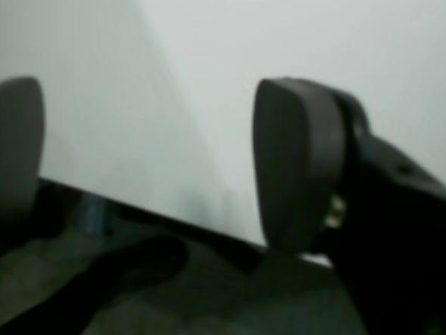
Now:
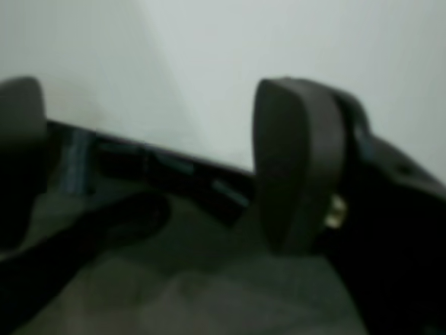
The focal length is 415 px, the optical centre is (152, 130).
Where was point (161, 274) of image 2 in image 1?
[179, 319]
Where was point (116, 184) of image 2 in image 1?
[136, 227]
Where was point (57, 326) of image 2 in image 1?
out of view
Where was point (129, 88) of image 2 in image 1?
[177, 176]
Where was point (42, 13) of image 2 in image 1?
[102, 108]
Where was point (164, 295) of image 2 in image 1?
out of view
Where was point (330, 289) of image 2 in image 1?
out of view
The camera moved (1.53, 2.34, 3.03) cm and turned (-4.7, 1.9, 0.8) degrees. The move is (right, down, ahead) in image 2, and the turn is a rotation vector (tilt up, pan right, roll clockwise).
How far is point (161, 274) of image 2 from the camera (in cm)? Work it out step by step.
Same point in image 1: (179, 319)
Lens distortion: small
With the camera's turn undone = (179, 319) rotated by (4.7, -1.9, -0.8) degrees = (167, 279)
Shift in x = 167 - 161 = 6 px, too small to triangulate
Depth by eye ≈ 100.9 cm
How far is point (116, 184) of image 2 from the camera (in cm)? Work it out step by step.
Same point in image 1: (136, 227)
Lens distortion: small
With the camera's turn undone = (136, 227) rotated by (4.7, -1.9, -0.8) degrees = (124, 192)
Shift in x = 124 - 116 = 8 px, too small to triangulate
Depth by eye ≈ 102.1 cm
